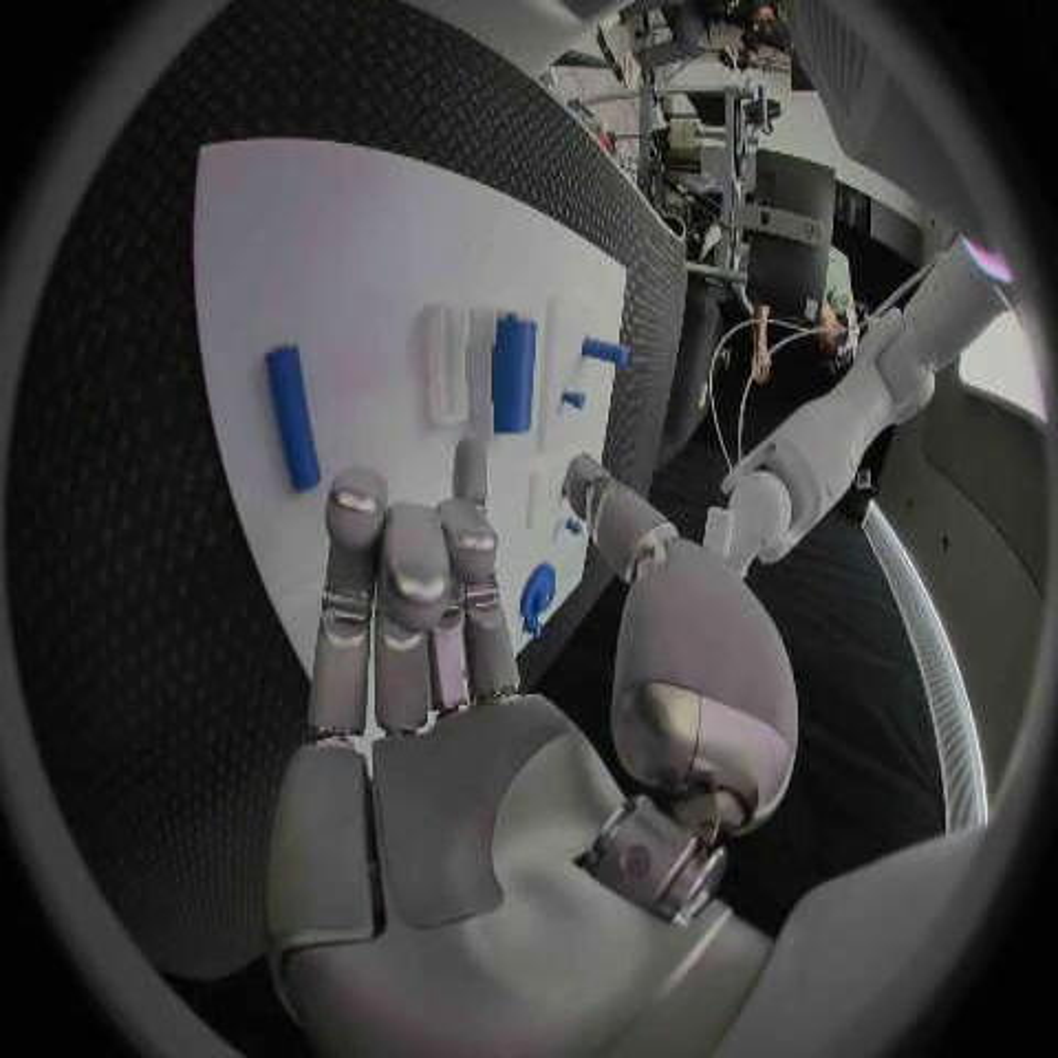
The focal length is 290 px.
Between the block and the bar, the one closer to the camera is the bar.
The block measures three centimetres across.
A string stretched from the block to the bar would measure thirteen centimetres.
